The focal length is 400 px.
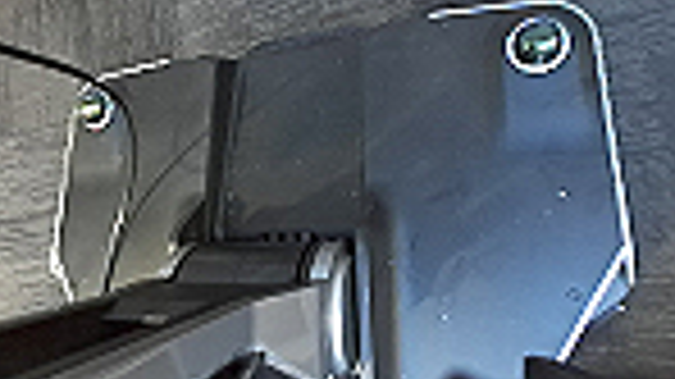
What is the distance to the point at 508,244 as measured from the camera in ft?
1.207

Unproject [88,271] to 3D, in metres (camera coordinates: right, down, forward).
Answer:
(-0.319, 0.105, 0.505)

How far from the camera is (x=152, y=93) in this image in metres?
0.521

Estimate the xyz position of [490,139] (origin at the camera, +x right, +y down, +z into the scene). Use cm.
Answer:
(14.9, -4.9, 38.9)

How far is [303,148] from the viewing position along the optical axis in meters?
0.480

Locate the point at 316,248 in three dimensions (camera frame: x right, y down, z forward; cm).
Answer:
(-1.8, 5.2, 35.3)

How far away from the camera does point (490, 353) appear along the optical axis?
1.180 ft

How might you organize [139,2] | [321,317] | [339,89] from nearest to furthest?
[321,317], [339,89], [139,2]

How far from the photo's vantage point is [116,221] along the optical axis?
504 millimetres

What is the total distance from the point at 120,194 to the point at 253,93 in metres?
0.215

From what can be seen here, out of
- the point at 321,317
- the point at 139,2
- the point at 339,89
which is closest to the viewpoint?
the point at 321,317

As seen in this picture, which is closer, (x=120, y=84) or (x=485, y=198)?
(x=485, y=198)

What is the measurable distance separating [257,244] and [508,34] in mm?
323

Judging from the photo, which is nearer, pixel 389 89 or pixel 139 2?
pixel 389 89

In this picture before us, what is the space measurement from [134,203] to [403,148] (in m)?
0.342

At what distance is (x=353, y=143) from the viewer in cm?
46.2

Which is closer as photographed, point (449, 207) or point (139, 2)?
point (449, 207)

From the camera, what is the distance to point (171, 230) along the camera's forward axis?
0.476 metres

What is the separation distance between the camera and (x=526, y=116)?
38.1cm

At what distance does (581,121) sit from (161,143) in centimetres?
46.9

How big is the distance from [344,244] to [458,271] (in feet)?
0.363

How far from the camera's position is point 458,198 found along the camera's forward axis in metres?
0.388

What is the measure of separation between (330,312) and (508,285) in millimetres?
164
